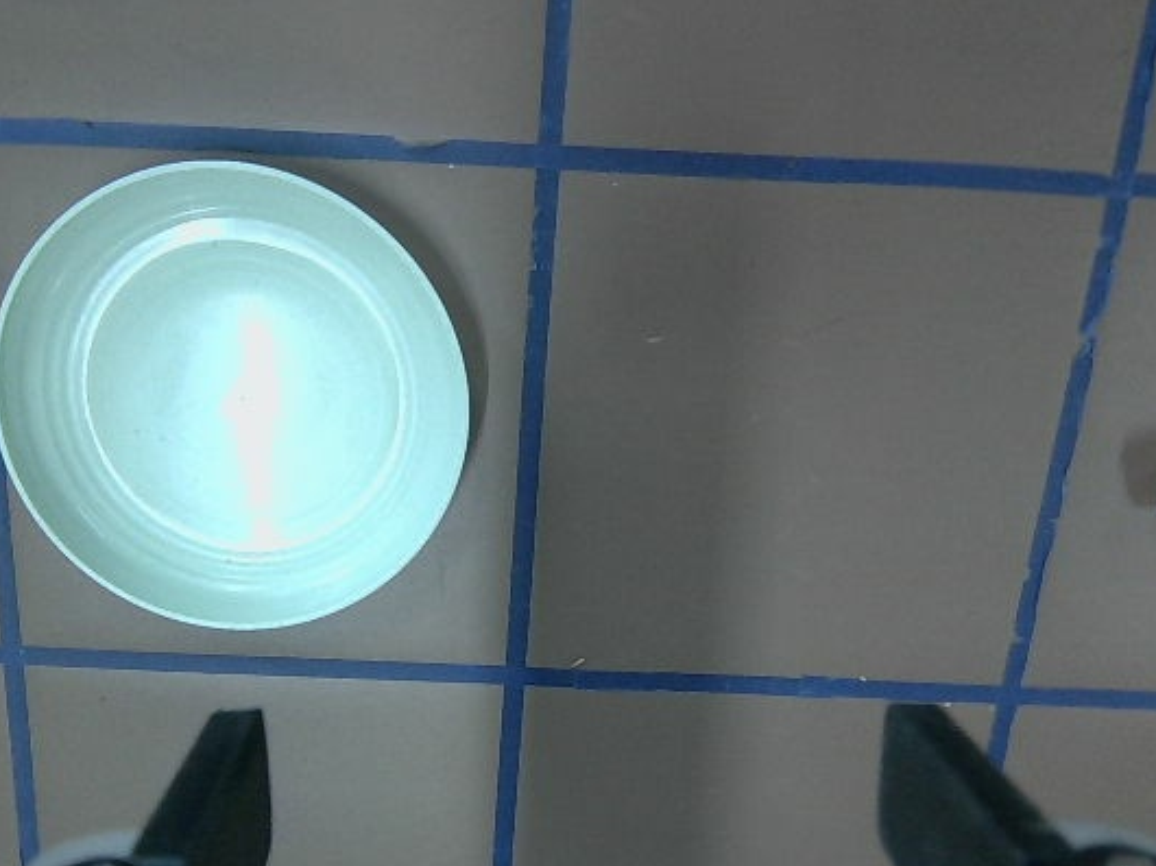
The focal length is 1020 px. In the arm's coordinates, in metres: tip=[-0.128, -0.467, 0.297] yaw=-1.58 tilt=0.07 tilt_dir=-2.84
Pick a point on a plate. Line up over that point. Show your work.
Plate: at (227, 389)
Where the gripper would land: (526, 384)
Gap right in the image ≈ -0.129 m
Gap up in the image ≈ 0.002 m
Image right, in the arm's axes = (cos(yaw), sin(yaw)) = (cos(-1.58), sin(-1.58)) = (-0.009, -1.000)
Image up, in the arm's axes = (-sin(yaw), cos(yaw)) = (1.000, -0.009)
Move = gap right · image right + gap up · image up = -0.129 · (-0.009, -1.000) + 0.002 · (1.000, -0.009) = (0.003, 0.129) m
Goal = tip + move = (-0.128, -0.467) + (0.003, 0.129) = (-0.125, -0.338) m
Distance to move = √(0.003² + 0.129²) = 0.129 m
Lined up already (within 0.02 m)? 0.129 ≥ 0.02, so no
